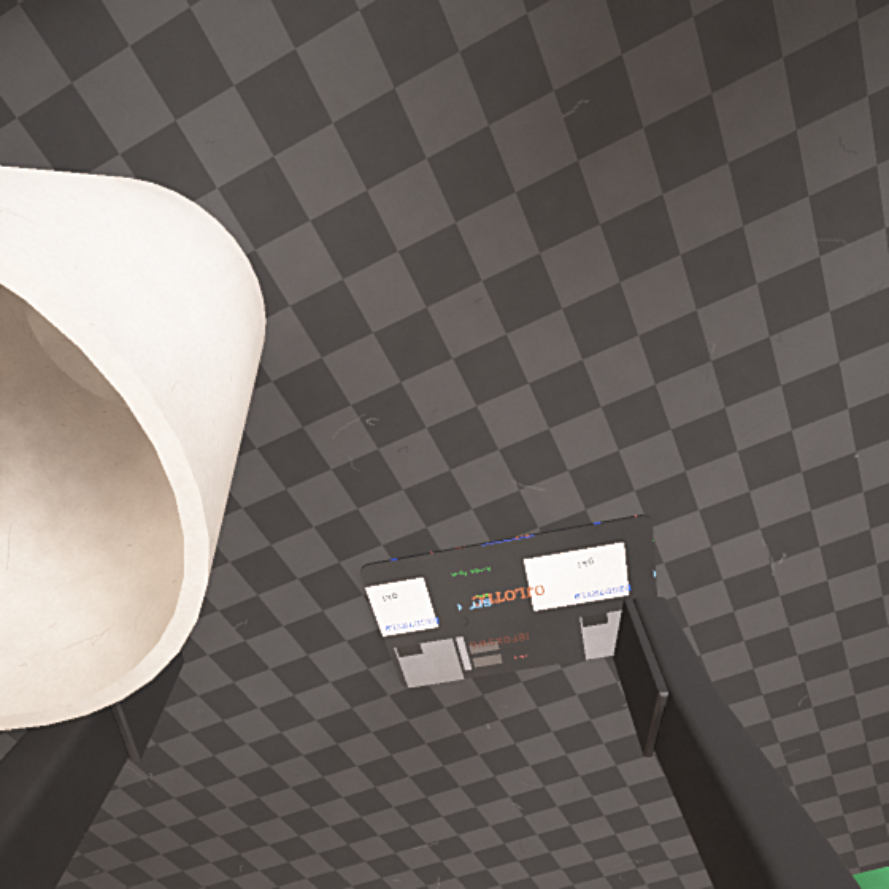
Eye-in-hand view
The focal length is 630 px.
Operator: Forward distance along the gripper's pointing direction, fingertips to the card?
[A] 6.7 cm
[B] 3.3 cm
Robot: [B]
Operator: How far is the card displaced sideways from the gripper fingers?
[A] right by 3.2 cm
[B] left by 3.2 cm
Robot: [A]
Operator: Right or left: which way to slide the gripper toward the cup?
[A] right
[B] left
Robot: [B]
Operator: Tell me whether the spot at pixel x=278, y=662 is left or right of the end effector.
[A] left
[B] right
Robot: [A]
Operator: How far is the spot at pixel x=683, y=289 from where the fingertips are?
[A] 1.2 cm
[B] 10.6 cm
[C] 2.4 cm
[D] 5.1 cm
Robot: [B]
Operator: Operator question: is the spot at pixel x=178, y=780 on the right of the gripper?
[A] Yes
[B] No
Robot: [B]
